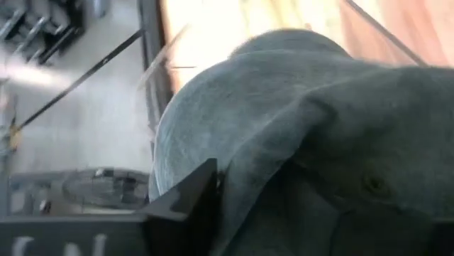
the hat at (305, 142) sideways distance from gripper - 19 mm to the right
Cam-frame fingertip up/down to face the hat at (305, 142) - Up
